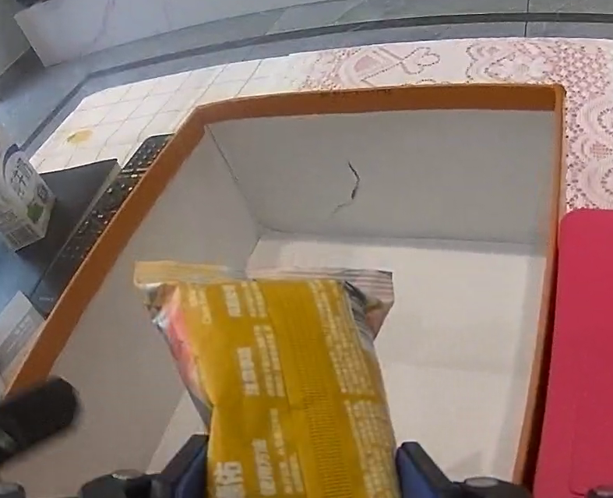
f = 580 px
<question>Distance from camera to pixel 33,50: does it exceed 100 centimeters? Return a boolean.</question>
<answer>True</answer>
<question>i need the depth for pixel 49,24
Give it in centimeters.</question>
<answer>215.8 centimeters</answer>
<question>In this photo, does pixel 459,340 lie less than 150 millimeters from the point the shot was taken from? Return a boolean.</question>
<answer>False</answer>
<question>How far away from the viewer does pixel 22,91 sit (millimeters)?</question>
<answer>2263 millimeters</answer>
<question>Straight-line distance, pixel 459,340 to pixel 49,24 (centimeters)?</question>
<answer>240.7 centimeters</answer>
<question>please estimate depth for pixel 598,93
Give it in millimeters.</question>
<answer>418 millimeters</answer>
